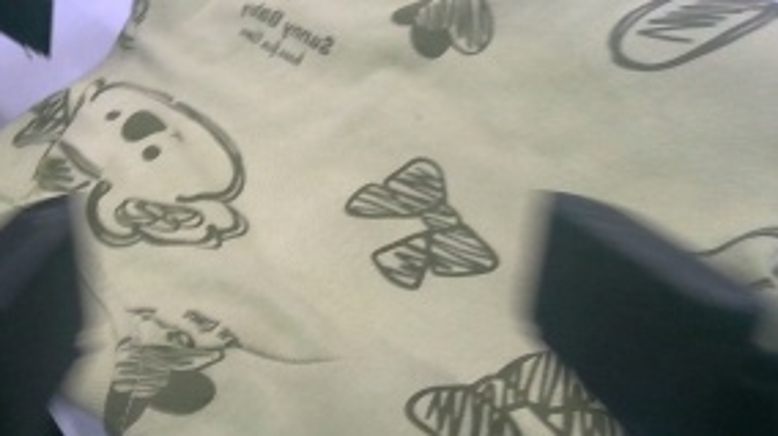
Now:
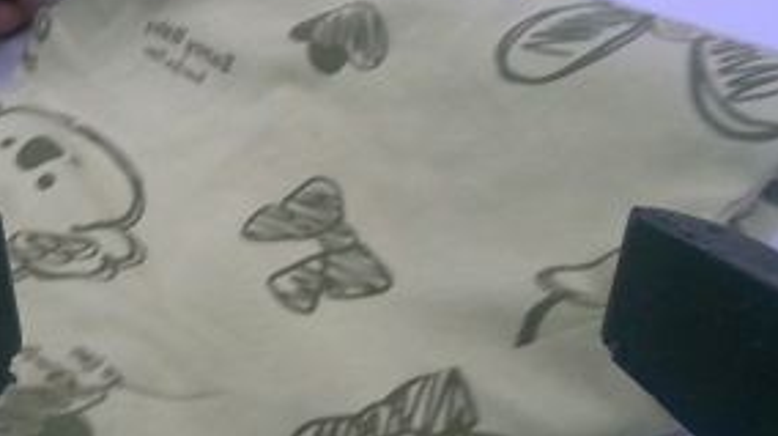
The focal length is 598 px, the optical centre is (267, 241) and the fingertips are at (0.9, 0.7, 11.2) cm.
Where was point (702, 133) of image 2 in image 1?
out of view
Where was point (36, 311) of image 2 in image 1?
[150, 274]
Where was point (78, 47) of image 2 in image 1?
[174, 29]
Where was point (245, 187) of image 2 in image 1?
[346, 166]
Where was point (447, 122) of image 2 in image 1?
[555, 107]
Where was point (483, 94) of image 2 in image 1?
[594, 80]
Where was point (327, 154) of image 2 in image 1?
[429, 136]
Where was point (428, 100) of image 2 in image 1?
[536, 84]
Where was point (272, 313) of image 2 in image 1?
[378, 287]
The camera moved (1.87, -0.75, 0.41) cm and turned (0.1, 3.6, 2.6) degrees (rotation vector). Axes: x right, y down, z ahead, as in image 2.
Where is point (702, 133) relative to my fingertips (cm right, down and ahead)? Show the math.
Match in image 1: out of view, so can't triangulate
Depth ~ 14.1 cm
Right of the camera ~ 10.4 cm
Down from the camera ~ -2.6 cm
Offset = (right, down, depth) - fingertips = (10.4, -2.6, 14.1) - (0.9, 0.7, 11.2) = (9.5, -3.3, 2.9) cm
Would closing now pinch that exact spot? no
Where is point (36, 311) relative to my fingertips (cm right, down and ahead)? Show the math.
Match in image 1: (150, 274)
Lens distortion: small
Corrected for the turn = (150, 274) rotated by (-0.1, -3.6, -2.6) degrees = (112, 282)
Disparity in x = 112 - 36 = 76 px
Pixels from centre = 112 - 267 = -155 px
Depth = (focal length * move right - pixels from centre * move ahead) / disparity = (598 * 1.87 - (-155) * 0.41) / 76 = (1118.26 - (-63.55)) / 76 = 1181.81 / 76 = 15.6 cm
Right of the camera = (x - centre x) * depth / focal length = (36 - 267) * 15.6 / 598 = -6.0 cm
Down from the camera = (y - centre y) * depth / focal length = (311 - 241) * 15.6 / 598 = 1.8 cm
Offset = (right, down, depth) - fingertips = (-6.0, 1.8, 15.6) - (0.9, 0.7, 11.2) = (-6.9, 1.1, 4.4) cm
Would closing now pinch that exact spot? no
